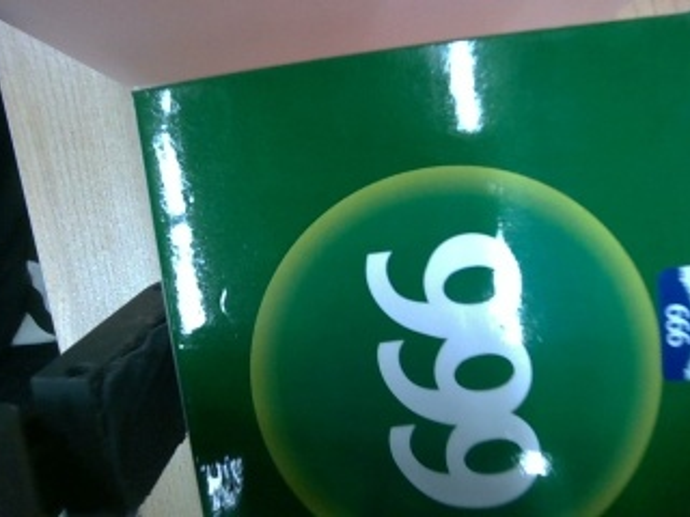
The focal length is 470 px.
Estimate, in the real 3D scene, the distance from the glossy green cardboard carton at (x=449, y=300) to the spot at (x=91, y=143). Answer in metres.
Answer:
0.134 metres
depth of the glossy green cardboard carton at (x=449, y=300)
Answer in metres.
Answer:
0.056 metres
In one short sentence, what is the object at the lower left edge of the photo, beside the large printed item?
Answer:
It is a dark, blocky object that looks like a gripper finger.
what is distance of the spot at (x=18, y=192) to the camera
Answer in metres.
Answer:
0.225 metres
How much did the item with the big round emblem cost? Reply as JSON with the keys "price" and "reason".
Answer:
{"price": null, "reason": "The photo shows no price, so it can't be told."}
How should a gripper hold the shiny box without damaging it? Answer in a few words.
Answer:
Grip opposite sides gently, without crushing.
